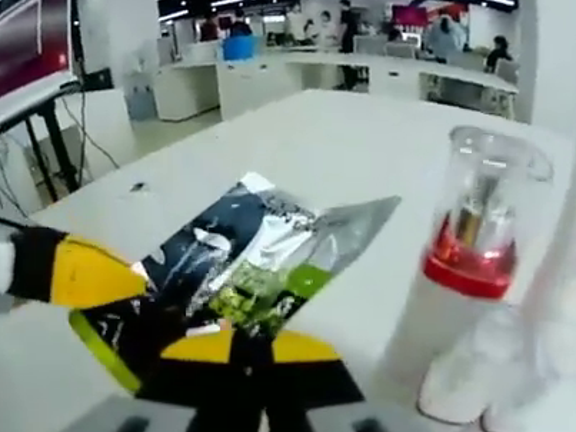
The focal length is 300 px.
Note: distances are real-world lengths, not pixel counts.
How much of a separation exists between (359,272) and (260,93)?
2772 millimetres

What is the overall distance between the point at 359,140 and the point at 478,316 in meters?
0.518

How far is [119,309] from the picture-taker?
0.126 meters

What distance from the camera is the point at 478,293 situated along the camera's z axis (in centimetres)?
8.2

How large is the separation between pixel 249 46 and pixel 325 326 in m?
3.224

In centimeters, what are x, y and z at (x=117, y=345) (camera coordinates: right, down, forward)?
(-8.0, 6.5, 11.9)

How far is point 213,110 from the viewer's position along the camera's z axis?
12.545ft

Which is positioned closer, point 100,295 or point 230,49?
point 100,295

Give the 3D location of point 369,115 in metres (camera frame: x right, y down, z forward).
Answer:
(0.215, -0.254, 0.722)

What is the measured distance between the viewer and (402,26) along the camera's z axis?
12.561 ft

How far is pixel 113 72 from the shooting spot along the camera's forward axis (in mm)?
3412

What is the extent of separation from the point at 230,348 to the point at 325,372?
0.111ft

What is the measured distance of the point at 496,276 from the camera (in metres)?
0.080

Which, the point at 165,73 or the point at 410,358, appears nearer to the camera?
the point at 410,358

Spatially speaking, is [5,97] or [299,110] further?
[299,110]

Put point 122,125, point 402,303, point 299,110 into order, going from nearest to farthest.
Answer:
point 402,303 → point 299,110 → point 122,125

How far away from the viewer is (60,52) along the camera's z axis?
1.302 feet

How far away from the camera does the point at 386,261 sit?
0.924ft

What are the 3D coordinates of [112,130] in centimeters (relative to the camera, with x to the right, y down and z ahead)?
(-120.7, -58.6, 175.7)

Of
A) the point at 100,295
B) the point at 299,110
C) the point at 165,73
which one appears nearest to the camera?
the point at 100,295

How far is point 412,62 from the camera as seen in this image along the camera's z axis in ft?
8.100

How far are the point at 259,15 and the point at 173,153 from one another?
5781 mm

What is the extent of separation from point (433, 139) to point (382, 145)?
0.454 ft
